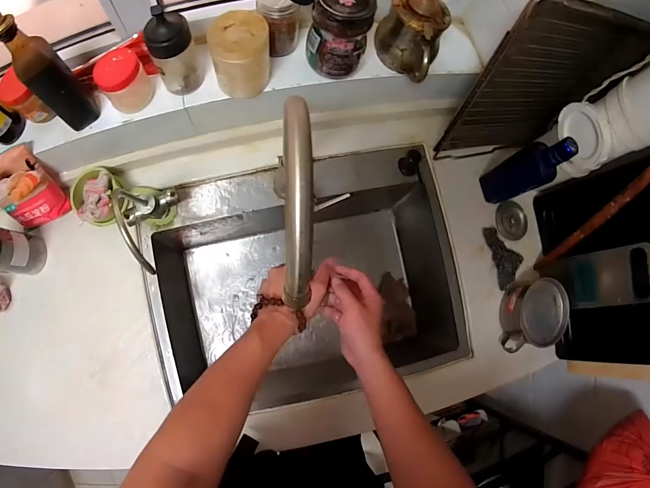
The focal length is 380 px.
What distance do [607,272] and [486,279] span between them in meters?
0.26

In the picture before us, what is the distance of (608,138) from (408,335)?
0.64 m

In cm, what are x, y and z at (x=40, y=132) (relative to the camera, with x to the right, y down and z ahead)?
(-48.0, -19.6, 49.4)

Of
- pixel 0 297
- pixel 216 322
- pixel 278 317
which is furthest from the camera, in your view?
pixel 216 322

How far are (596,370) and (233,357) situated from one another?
0.92 metres

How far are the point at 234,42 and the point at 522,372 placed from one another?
0.85 metres

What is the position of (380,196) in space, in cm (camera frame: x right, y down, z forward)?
(13.5, -11.4, 90.7)

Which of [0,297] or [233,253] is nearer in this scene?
[0,297]

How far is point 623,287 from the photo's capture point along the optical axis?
54.6 centimetres

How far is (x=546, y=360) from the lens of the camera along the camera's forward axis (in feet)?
2.43

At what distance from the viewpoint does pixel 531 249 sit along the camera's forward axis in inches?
29.47

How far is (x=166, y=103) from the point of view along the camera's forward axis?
0.54m

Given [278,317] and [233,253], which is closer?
[278,317]

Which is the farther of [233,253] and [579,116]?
[233,253]

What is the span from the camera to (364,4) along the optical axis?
0.43 m

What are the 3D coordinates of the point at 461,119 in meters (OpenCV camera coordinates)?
(0.245, -0.219, 0.619)

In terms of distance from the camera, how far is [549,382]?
0.94 metres

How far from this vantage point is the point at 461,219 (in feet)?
2.43

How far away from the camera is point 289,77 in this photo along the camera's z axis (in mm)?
554

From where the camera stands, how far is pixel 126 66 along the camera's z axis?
437mm

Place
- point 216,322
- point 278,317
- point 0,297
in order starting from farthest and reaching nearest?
point 216,322 → point 0,297 → point 278,317

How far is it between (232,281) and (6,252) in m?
0.52

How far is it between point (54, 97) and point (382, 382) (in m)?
0.58
